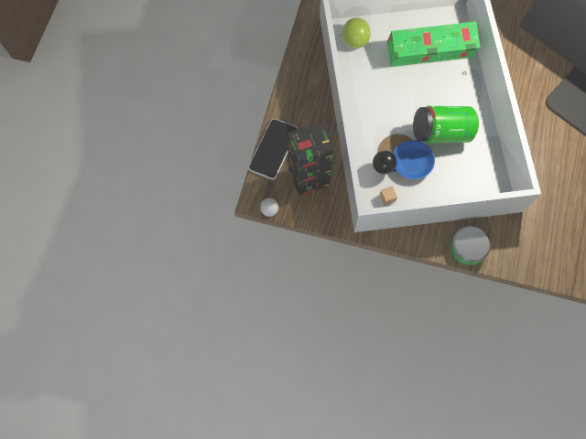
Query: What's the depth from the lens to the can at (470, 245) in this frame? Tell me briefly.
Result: Depth: 1.42m.
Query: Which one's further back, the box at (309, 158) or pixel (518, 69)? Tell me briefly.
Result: Looks like pixel (518, 69).
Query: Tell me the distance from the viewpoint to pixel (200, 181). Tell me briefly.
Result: 2.17m, roughly.
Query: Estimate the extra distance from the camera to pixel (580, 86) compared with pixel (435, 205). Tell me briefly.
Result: Around 0.21m, I think.
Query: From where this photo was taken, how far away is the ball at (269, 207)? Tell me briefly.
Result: Roughly 1.45m from the viewpoint.
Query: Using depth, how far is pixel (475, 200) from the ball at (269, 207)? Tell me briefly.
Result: About 0.46m apart.
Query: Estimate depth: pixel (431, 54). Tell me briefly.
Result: Around 1.55m.
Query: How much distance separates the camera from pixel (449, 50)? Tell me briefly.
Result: Maybe 1.54m.
